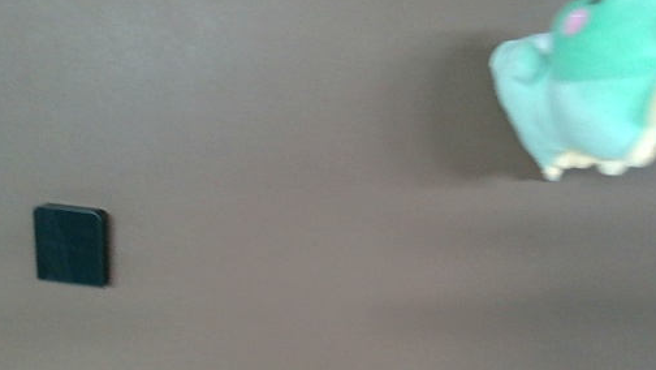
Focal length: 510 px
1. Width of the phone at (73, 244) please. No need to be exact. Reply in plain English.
To grasp the phone at (73, 244), the gripper must open about 8 cm.
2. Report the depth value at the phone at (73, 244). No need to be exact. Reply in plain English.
The estimated depth of the phone at (73, 244) from the camera is 53 cm.
